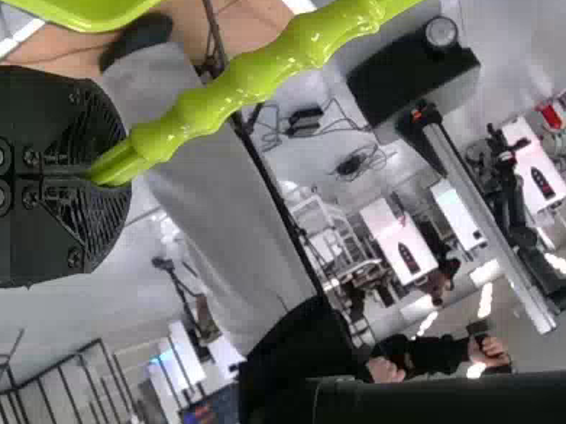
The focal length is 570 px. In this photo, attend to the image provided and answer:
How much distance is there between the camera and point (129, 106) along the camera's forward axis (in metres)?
1.487

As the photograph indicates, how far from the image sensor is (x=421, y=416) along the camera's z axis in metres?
0.289

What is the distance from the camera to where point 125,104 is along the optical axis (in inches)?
58.72

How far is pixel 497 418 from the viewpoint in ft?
0.910

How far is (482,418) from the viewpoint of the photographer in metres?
0.279

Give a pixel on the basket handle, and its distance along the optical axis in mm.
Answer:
[338, 20], 185 mm

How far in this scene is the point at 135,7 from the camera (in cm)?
35.8

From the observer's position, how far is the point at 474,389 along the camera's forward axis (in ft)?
0.963
